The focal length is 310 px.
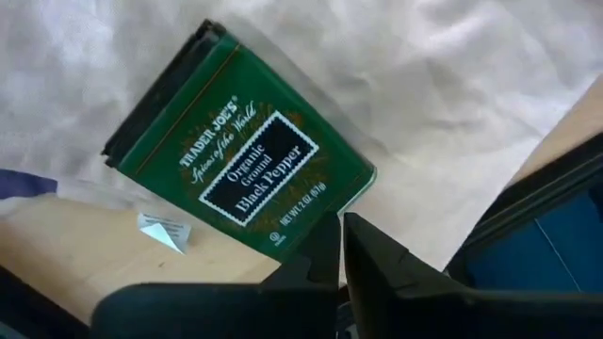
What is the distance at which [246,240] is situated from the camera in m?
0.119

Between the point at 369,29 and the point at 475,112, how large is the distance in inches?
2.62

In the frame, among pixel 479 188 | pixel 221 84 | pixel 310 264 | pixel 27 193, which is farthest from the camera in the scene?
pixel 479 188

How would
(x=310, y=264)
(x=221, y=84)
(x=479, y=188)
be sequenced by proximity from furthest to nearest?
1. (x=479, y=188)
2. (x=221, y=84)
3. (x=310, y=264)

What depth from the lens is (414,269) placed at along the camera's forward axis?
0.064m

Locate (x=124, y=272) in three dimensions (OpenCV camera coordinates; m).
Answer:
(-0.097, 0.054, 0.164)

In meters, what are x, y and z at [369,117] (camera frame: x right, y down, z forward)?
(0.029, -0.024, 0.134)

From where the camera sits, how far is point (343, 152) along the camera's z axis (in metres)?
0.110

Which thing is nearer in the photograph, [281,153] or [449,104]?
[281,153]

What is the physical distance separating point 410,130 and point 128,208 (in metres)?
0.132

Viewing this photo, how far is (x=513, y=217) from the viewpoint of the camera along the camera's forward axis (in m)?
0.181

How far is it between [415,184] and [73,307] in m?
0.198

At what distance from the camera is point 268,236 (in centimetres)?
11.9

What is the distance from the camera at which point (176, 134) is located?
3.85 inches

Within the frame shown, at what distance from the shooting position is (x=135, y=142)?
9.7 cm

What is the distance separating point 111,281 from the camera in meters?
0.165

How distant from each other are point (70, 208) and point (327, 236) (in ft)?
0.437

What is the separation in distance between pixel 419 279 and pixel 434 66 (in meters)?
0.096

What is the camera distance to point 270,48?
0.107 meters

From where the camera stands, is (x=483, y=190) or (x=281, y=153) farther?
(x=483, y=190)

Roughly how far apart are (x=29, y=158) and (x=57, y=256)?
0.073 metres

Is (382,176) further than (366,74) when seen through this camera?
Yes

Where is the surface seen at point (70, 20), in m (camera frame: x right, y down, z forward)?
(-0.074, -0.049, 0.096)
